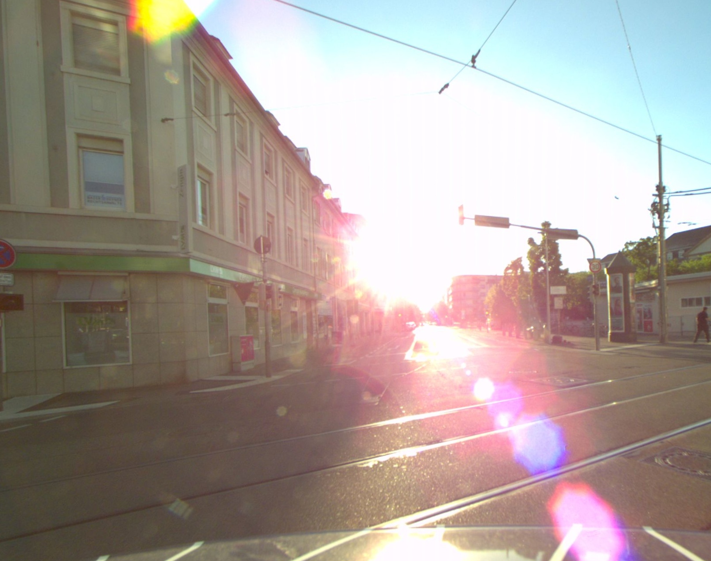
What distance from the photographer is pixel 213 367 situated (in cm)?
1462

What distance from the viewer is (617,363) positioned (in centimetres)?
1285

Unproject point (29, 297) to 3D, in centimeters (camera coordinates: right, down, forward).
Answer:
(-806, 56, 1246)

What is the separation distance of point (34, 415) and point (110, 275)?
4.04 m

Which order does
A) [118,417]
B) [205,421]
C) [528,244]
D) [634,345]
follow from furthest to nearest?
[528,244], [634,345], [118,417], [205,421]

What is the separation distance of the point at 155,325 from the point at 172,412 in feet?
13.9

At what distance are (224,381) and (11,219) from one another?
22.1 ft

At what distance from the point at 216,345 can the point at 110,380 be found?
147 inches

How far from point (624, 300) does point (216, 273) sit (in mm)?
20451

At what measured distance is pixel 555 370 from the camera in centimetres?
1197

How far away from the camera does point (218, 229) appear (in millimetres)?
15939

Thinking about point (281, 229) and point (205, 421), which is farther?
point (281, 229)

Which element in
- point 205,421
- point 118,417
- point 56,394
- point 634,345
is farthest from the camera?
point 634,345

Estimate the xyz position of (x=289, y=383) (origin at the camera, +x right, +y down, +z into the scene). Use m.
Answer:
(-1.93, 3.29, 13.28)

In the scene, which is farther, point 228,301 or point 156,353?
point 228,301

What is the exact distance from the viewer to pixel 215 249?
15.7 metres

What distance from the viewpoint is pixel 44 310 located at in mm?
12488

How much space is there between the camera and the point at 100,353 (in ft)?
41.5

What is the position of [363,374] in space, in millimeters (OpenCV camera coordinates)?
(414, 3321, 14163)

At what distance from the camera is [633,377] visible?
9.36 m

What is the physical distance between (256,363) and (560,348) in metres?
17.4

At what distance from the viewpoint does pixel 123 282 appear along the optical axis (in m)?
12.9

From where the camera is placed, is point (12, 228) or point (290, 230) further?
point (290, 230)
